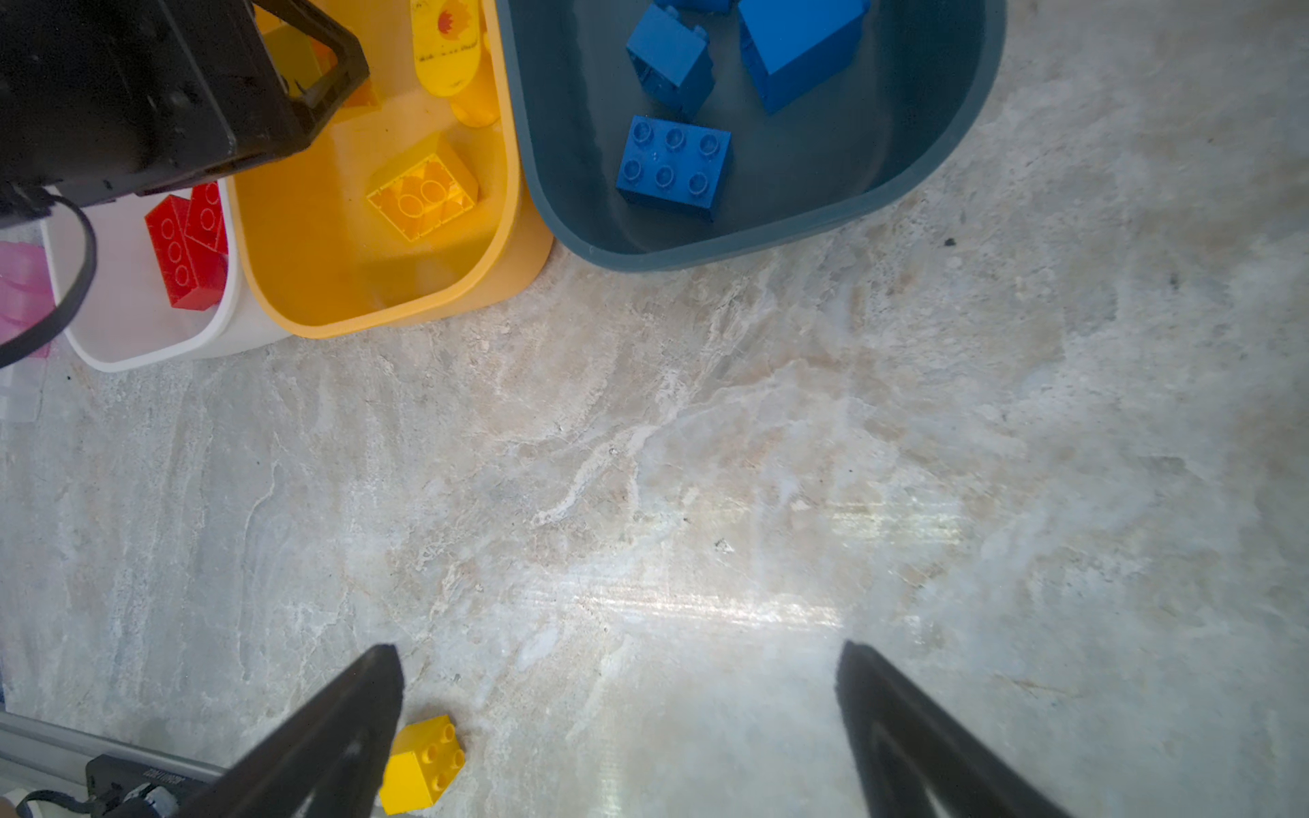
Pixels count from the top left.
From which side should air be blown at the square yellow brick near (425, 765) to move it away from the photo's middle, right or left? right
To tow the blue cube brick near (675, 157) over to the square yellow brick near (425, 765), which way should the robot drag it, right or left? left
